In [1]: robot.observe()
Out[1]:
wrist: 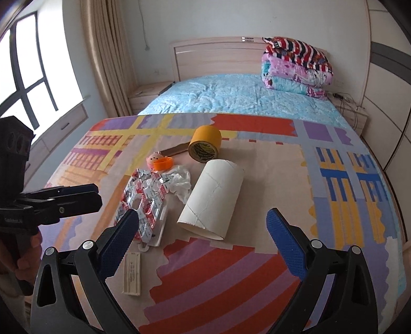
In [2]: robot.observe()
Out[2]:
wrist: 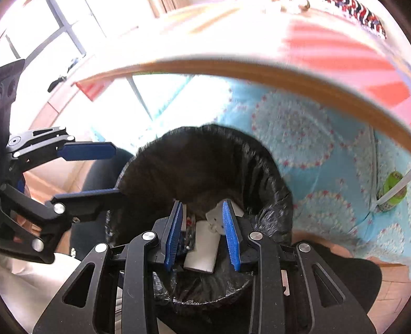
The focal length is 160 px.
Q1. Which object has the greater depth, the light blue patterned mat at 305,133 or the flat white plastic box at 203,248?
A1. light blue patterned mat

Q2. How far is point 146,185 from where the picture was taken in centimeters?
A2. 25.3

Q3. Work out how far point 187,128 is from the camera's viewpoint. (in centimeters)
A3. 21.4

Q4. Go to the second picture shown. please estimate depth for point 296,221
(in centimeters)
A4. 27.4

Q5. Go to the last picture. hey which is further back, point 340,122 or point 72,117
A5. point 72,117

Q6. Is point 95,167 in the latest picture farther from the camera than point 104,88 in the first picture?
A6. No.

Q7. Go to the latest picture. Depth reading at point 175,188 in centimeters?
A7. 30.0

